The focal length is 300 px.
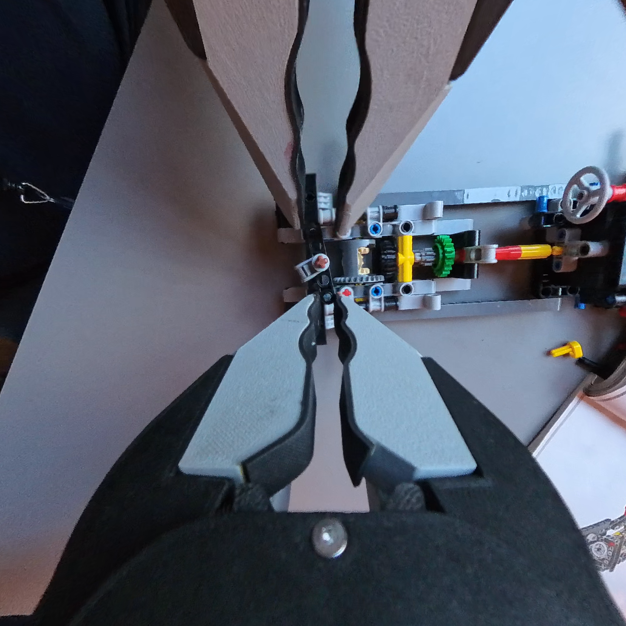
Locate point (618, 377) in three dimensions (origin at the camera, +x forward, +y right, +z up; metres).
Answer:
(0.182, 0.195, -0.042)

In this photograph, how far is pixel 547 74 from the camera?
16.5 cm

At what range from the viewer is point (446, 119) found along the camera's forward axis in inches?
6.69

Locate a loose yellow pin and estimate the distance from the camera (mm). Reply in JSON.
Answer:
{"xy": [567, 350], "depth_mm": 190}

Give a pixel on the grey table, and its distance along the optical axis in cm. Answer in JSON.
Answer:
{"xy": [475, 377], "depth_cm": 20.0}

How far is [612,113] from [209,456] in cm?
25.8

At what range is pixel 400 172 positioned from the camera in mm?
176

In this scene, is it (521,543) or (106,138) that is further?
(106,138)

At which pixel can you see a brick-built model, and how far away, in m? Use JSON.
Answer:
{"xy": [416, 224], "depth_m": 0.165}

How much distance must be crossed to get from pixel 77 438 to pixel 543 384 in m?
0.322

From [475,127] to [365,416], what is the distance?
0.178m

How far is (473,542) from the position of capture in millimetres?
46

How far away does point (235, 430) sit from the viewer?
0.072 m

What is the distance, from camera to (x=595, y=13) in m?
0.159

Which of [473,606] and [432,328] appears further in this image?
[432,328]

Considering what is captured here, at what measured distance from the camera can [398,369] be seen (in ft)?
0.293

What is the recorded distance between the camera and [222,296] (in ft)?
0.627

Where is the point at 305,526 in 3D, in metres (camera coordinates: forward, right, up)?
(0.049, -0.001, -0.036)

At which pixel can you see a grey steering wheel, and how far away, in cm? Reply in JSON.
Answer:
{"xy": [587, 195], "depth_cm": 13.2}

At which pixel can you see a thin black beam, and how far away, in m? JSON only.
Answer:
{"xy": [316, 232], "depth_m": 0.152}

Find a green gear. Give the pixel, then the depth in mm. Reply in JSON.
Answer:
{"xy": [444, 255], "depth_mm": 156}

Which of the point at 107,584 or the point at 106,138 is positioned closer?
the point at 107,584

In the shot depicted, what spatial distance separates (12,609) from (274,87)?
1.329 feet
